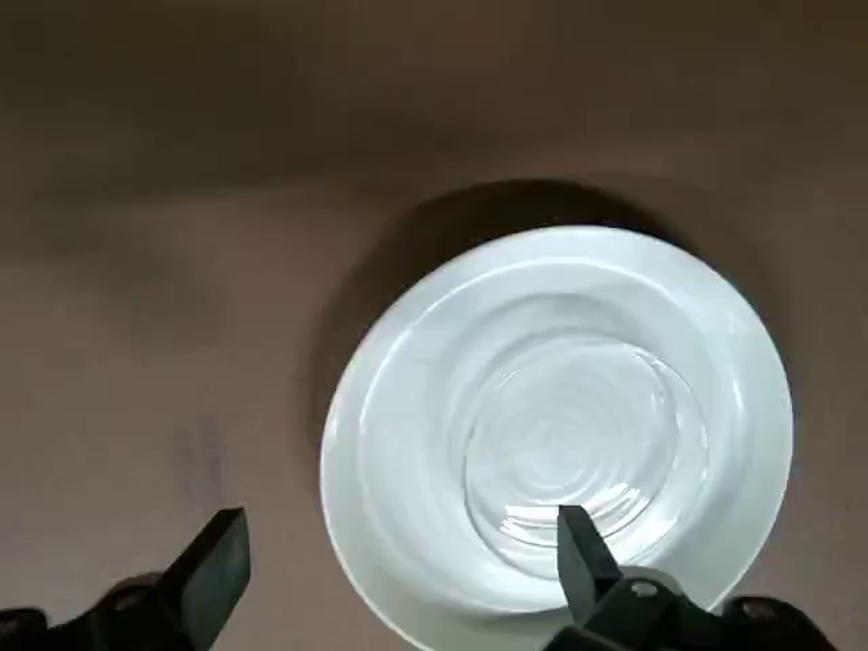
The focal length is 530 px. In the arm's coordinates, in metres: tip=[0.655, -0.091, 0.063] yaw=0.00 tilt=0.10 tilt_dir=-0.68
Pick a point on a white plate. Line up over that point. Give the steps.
White plate: pixel (577, 365)
Spot straight below the gripper: (404, 445)
Error right in the picture ≈ 0.069 m
Error up in the picture ≈ 0.030 m
Picture right, in the arm's axes = (cos(yaw), sin(yaw)) = (cos(0.00), sin(0.00)) = (1.000, 0.000)
Picture up, in the arm's axes = (-sin(yaw), cos(yaw)) = (0.000, 1.000)
Move = error right · picture right + error up · picture up = 0.069 · (1.000, 0.000) + 0.030 · (0.000, 1.000) = (0.069, 0.030) m
New position = tip + move = (0.655, -0.091) + (0.069, 0.030) = (0.724, -0.061) m
Distance to move = √(0.069² + 0.030²) = 0.075 m
Lined up before moving (within 0.02 m)? 0.075 ≥ 0.02, so no
